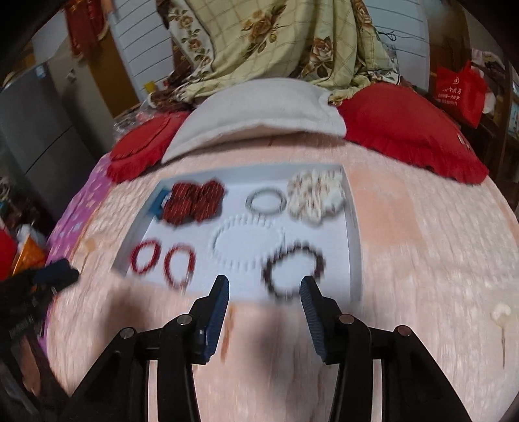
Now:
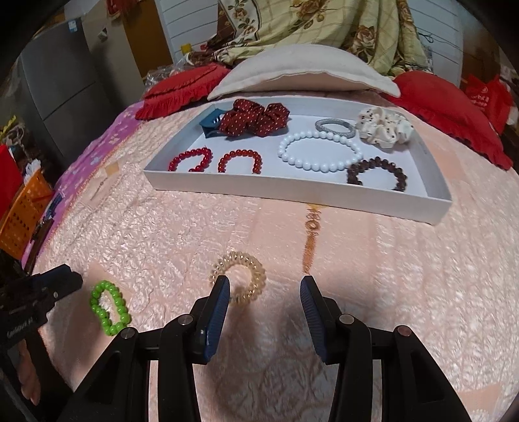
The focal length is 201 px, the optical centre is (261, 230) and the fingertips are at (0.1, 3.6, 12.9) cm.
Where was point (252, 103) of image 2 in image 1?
[187, 186]
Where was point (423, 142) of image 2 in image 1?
[354, 211]
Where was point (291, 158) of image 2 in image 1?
[218, 254]
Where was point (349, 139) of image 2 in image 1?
[275, 219]
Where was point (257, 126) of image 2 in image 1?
[193, 215]
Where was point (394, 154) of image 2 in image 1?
[324, 227]
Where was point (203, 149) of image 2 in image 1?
[154, 240]
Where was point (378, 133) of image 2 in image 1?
[304, 210]
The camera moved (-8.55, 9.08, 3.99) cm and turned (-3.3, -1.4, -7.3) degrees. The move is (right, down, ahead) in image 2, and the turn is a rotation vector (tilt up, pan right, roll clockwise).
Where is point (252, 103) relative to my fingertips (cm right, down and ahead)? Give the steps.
In image 1: (187, 186)
Lens distortion: too large to triangulate
Estimated depth ≈ 25.8 cm
Right of the camera ≈ -1.4 cm
Down from the camera ≈ -19.1 cm
Offset = (right, down, depth) − fingertips = (-1.4, -19.1, 25.8) − (0.1, 3.6, 12.9) = (-1.5, -22.7, 12.9) cm
If I closed now, would that point be between the fingertips? no
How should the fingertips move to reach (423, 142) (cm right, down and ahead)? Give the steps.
In image 1: (354, 211)
Lens distortion: too large to triangulate
Estimated depth ≈ 17.0 cm
Right of the camera ≈ 20.2 cm
Down from the camera ≈ -11.0 cm
Offset = (right, down, depth) − fingertips = (20.2, -11.0, 17.0) − (0.1, 3.6, 12.9) = (20.1, -14.6, 4.1) cm
If I closed now, would that point be between the fingertips? no
